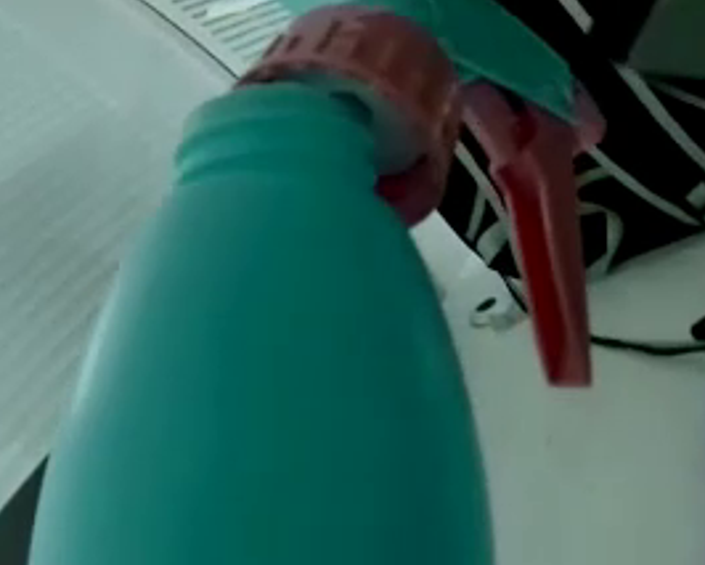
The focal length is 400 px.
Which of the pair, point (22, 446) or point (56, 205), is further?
point (56, 205)

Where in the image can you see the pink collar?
[348, 57]

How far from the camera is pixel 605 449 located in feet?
0.82

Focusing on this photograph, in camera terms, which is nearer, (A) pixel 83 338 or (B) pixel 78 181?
(A) pixel 83 338

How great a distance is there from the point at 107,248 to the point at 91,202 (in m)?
0.06

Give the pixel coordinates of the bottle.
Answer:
[258,531]

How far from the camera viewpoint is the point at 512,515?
0.24 metres

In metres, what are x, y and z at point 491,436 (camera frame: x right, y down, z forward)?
(0.124, 0.123, 0.330)

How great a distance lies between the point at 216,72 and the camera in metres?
0.60

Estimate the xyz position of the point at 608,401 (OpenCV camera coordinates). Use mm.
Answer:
(197, 75, 286)

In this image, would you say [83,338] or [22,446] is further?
[83,338]

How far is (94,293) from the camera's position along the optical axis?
0.38 meters

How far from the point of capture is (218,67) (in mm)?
604

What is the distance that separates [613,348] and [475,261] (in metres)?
0.38

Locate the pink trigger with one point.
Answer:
(544, 269)

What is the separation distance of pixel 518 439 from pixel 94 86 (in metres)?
0.63

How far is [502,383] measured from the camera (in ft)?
1.27

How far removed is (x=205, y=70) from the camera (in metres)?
0.60

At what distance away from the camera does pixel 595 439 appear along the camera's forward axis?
0.865 ft

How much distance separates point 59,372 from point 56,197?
208 millimetres
